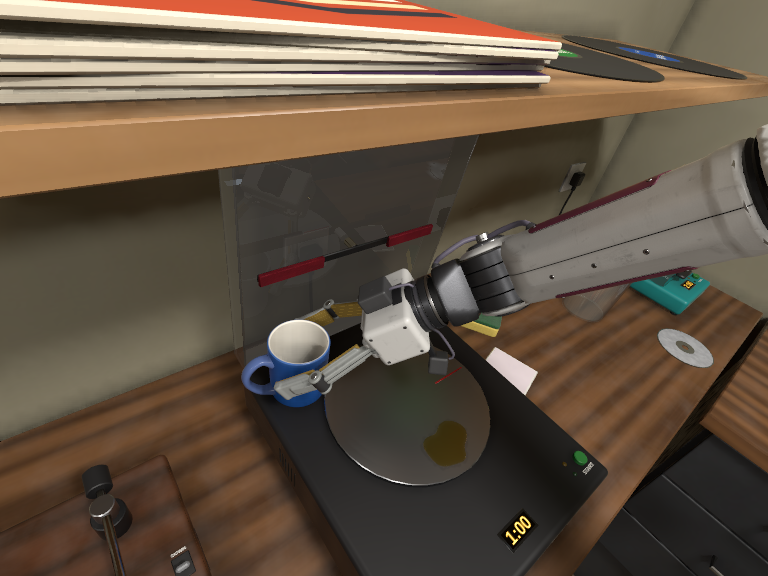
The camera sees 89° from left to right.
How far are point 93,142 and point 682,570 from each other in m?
1.33

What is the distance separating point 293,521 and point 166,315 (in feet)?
1.13

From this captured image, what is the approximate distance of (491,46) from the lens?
23.3 centimetres

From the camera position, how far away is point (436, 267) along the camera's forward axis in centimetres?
44.1

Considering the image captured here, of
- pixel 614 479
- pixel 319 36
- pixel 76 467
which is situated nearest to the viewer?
pixel 319 36

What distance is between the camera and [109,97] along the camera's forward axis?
140mm

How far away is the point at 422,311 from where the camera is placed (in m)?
0.43

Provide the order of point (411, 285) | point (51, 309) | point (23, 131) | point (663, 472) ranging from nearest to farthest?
point (23, 131) < point (411, 285) < point (51, 309) < point (663, 472)

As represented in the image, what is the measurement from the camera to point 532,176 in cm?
103.4

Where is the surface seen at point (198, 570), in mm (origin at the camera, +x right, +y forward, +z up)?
(-194, 411, -295)

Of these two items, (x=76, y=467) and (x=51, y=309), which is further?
(x=76, y=467)

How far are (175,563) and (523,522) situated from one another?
15.26 inches

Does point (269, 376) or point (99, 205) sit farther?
point (269, 376)

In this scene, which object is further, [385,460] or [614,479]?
[614,479]

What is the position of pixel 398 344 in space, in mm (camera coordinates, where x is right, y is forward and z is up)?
(16, 438, -63)

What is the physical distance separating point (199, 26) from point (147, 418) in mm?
608

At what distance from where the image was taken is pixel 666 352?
34.93 inches

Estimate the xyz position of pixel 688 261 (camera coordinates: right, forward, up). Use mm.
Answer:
(213, 275, 19)

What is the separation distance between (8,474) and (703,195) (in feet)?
2.59

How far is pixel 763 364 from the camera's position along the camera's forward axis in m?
0.91

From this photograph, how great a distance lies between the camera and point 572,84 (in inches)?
12.89

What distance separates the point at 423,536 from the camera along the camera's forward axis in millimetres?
441

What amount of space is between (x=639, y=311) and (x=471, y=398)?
0.67 metres
